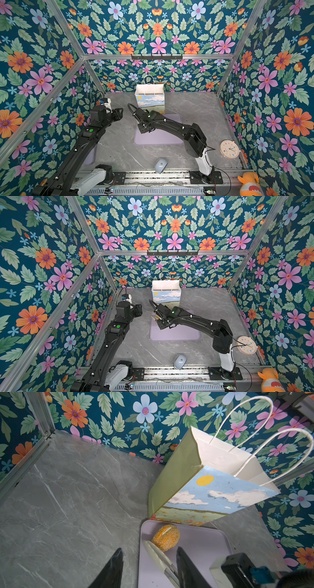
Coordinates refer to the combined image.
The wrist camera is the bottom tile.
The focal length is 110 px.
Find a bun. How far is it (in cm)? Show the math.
Pixel: (165, 538)
Edges: (158, 530), (175, 544)
Apparent span = sqrt((175 - 158)^2 + (544 - 530)^2) = 22 px
Physical span ≈ 6.4 cm
Distance from the camera = focal length * physical span / apparent span = 110 * 6.4 / 22 = 32.0 cm
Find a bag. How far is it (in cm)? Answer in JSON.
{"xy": [212, 487], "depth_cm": 22.1}
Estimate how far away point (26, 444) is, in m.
0.392
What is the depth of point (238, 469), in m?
0.327
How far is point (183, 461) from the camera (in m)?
0.234
